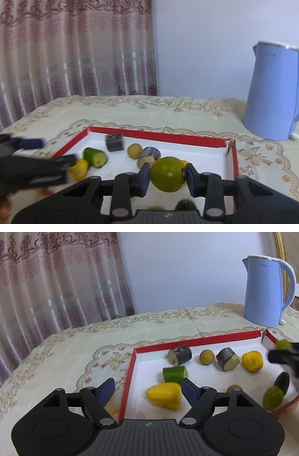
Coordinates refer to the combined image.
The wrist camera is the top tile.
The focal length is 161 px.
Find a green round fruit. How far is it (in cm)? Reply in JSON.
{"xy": [167, 176], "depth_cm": 12.4}
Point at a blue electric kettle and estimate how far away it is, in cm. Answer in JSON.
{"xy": [277, 92], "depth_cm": 29.3}
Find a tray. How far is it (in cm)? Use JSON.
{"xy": [235, 163], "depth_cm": 22.9}
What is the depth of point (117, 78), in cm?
113.7
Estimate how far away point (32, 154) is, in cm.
30.1
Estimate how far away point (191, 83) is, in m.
1.186
